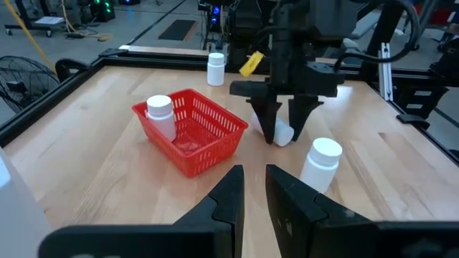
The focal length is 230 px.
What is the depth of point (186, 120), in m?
0.429
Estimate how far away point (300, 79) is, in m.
0.326
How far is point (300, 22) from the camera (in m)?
0.284
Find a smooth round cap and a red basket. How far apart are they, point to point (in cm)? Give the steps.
Smooth round cap: pixel (325, 151), depth ≈ 28.0 cm
Red basket: pixel (211, 128), depth ≈ 40.2 cm
Difference across the image ≈ 15.2 cm
Depth difference = 40.2 - 28.0 = 12.2 cm
Straight-line distance = √(difference across the image² + depth difference²) = √(15.2² + 12.2²) = 19.5 cm
